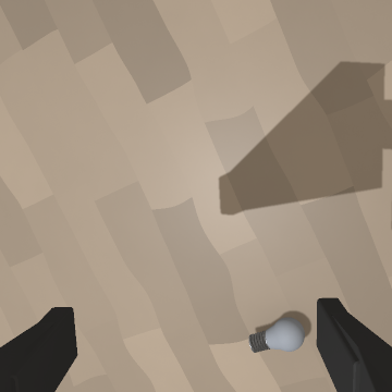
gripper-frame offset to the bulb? 4.4 cm right, 5.3 cm down and 8.9 cm forward to get there.
